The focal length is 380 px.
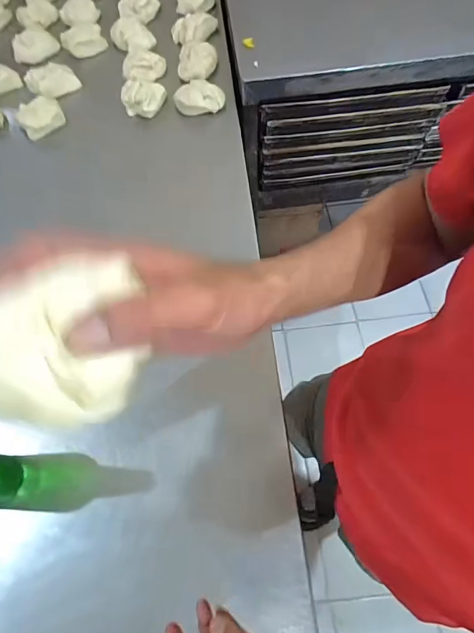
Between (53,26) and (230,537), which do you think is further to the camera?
(53,26)

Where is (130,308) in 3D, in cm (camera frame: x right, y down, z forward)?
(-5.2, -0.4, 18.7)

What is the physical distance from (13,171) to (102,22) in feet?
1.393

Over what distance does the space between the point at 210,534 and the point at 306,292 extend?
0.401m

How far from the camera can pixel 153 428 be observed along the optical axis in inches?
22.49

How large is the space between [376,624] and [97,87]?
1594mm

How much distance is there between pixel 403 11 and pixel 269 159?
948 mm

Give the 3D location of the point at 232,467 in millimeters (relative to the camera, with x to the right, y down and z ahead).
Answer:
(-7, 224, 568)

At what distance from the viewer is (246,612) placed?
1.589ft

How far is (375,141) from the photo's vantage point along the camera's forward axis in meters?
0.947

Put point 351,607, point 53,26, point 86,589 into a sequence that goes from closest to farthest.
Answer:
point 86,589, point 53,26, point 351,607

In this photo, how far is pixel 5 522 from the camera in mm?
526

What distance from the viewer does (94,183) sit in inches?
40.28

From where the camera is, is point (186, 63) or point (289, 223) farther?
point (289, 223)

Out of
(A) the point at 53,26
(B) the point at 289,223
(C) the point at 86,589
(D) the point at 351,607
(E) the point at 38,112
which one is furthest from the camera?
(B) the point at 289,223

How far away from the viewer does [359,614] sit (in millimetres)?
1108

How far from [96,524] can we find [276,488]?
9.93 inches

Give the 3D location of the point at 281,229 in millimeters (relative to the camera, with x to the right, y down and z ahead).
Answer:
(170, -331, 1466)

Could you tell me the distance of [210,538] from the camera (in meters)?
0.516

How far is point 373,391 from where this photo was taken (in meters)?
0.371

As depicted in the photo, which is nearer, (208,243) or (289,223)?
(208,243)

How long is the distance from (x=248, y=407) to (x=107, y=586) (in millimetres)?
298

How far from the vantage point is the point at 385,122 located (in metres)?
0.901
